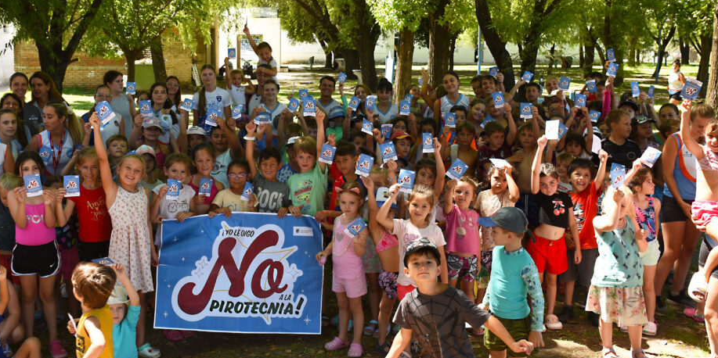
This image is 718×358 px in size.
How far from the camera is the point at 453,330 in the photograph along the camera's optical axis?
4129 mm

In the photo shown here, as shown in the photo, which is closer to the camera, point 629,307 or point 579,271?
point 629,307

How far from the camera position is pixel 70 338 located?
580cm

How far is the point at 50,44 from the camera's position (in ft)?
31.4

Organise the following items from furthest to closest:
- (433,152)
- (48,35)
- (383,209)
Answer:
(48,35)
(433,152)
(383,209)

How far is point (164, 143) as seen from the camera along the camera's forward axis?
7631 millimetres

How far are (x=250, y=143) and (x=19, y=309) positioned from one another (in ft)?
7.88

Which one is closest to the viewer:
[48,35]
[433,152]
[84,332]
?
[84,332]

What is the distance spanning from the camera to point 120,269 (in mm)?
4393

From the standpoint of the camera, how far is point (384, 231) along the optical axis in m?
5.56

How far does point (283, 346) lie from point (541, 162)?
8.96 ft

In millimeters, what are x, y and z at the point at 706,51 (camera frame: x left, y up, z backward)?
(-12677, 4675, -27000)

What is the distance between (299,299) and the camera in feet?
19.5

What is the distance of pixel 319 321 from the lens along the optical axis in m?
5.94

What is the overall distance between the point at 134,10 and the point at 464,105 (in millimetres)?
9472

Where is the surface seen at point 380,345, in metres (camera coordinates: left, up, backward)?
(-0.16, -1.31, -5.67)

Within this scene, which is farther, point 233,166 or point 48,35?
point 48,35

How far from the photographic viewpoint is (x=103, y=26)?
40.1ft

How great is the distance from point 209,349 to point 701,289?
3.80 metres

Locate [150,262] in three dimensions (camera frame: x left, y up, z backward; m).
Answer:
(1.72, -0.69, -5.81)

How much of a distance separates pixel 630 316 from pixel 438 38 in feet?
40.4

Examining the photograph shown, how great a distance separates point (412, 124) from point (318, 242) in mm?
2385

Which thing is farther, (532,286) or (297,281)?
(297,281)
